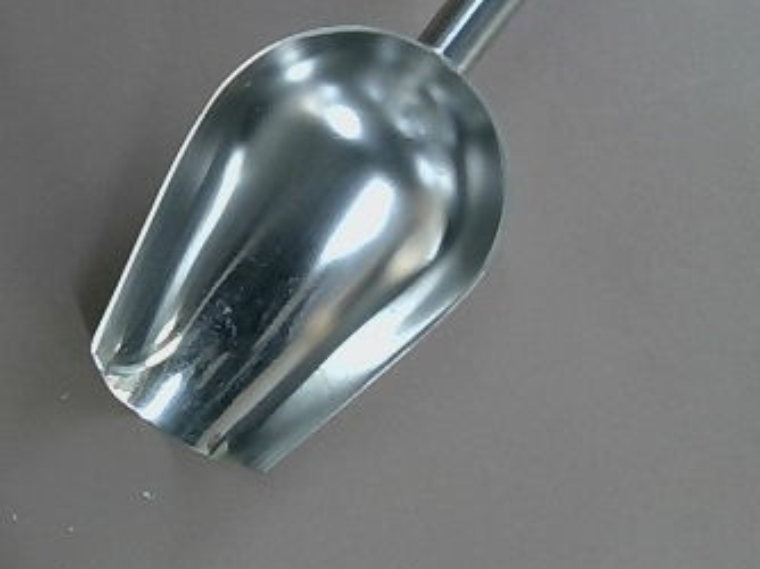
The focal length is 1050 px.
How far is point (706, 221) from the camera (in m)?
0.366
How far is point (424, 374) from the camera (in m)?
0.359
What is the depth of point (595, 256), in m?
0.363
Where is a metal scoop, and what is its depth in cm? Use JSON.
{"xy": [315, 274], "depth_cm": 32.6}
